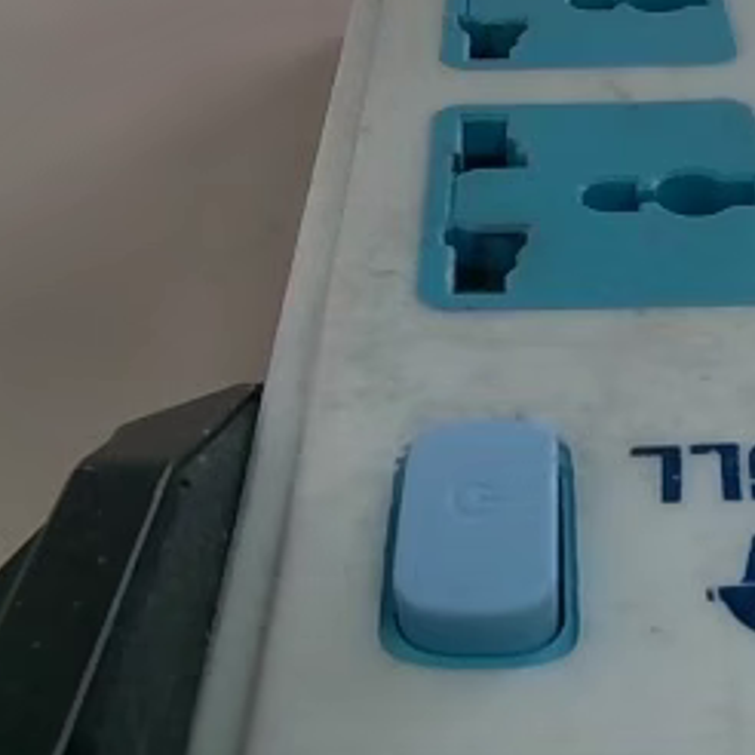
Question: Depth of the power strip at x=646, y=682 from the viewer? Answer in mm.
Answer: 73 mm.

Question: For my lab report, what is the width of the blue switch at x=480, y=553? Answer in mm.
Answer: 11 mm.

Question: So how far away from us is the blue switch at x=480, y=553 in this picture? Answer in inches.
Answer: 3.0 in.

